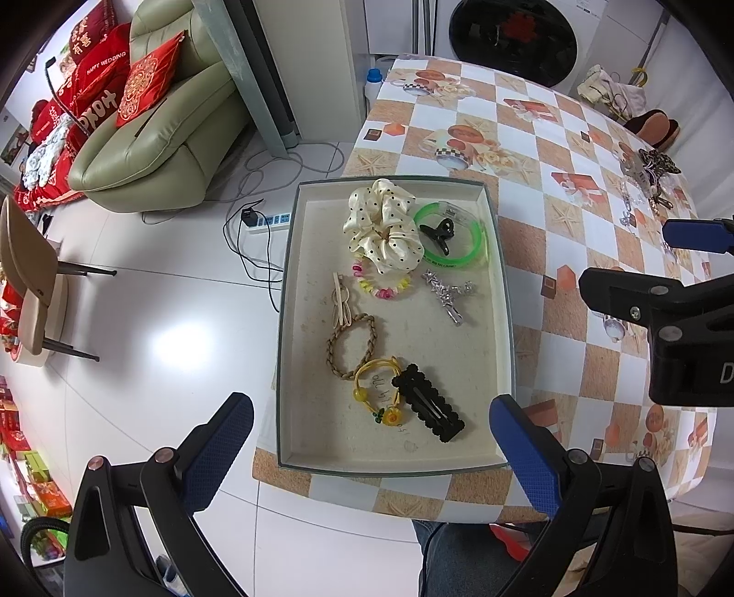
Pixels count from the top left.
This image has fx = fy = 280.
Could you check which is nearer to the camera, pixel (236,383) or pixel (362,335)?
Pixel (362,335)
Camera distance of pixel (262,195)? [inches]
40.1 inches
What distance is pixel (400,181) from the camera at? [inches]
11.5 inches
